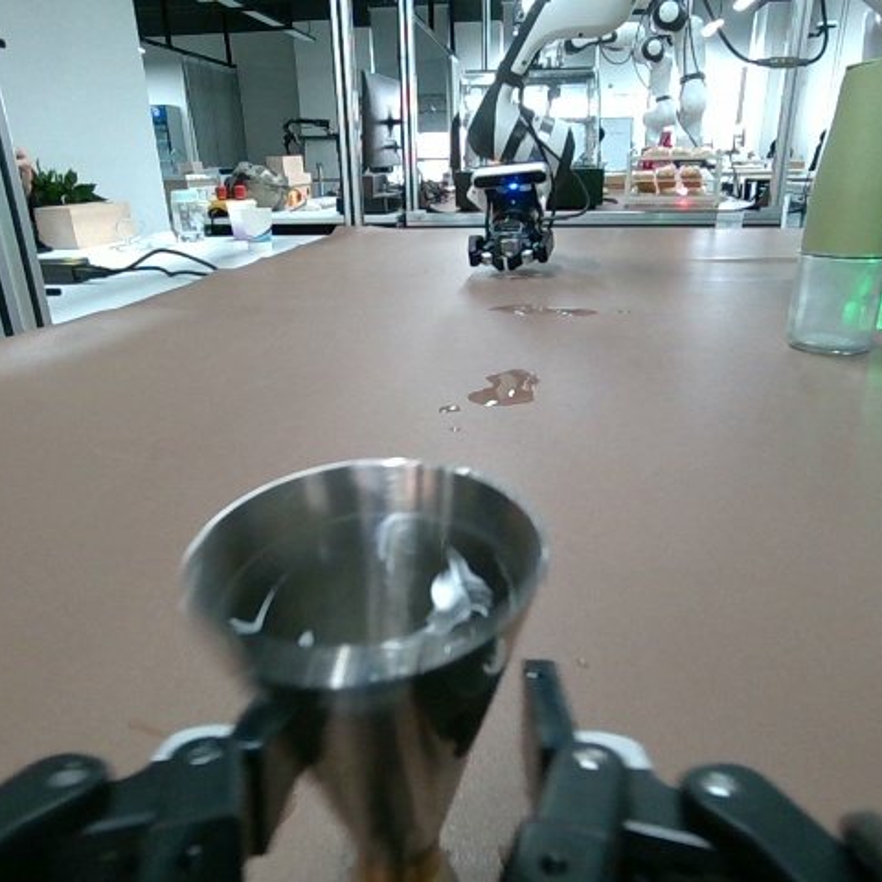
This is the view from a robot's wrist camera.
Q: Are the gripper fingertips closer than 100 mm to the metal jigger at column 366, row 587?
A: yes
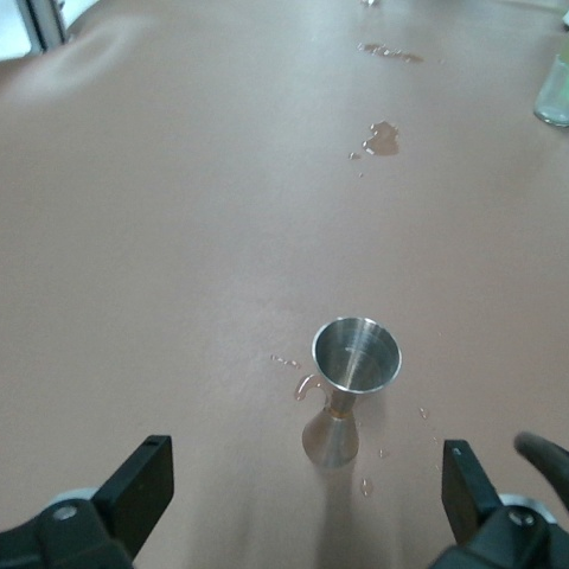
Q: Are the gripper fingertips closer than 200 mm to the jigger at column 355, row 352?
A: yes
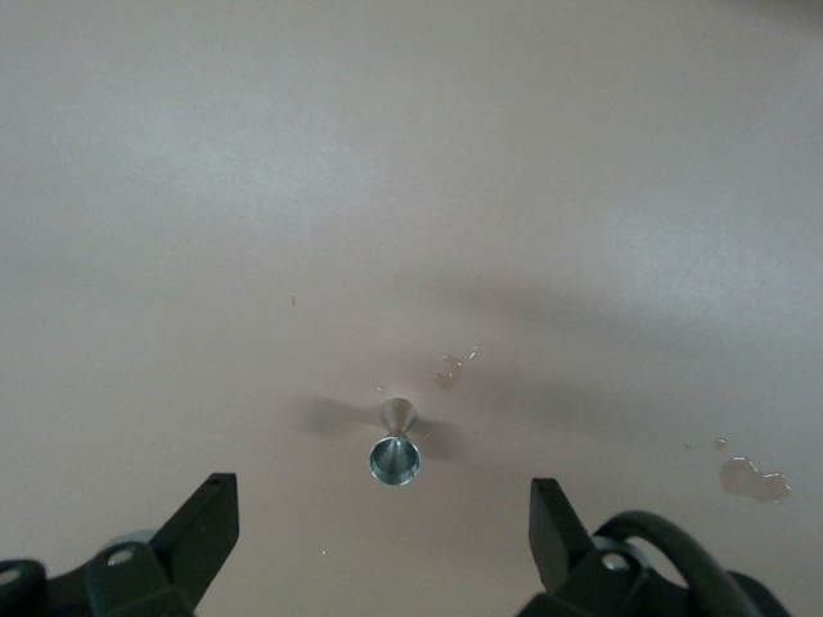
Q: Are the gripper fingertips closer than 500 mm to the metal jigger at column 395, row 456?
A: yes
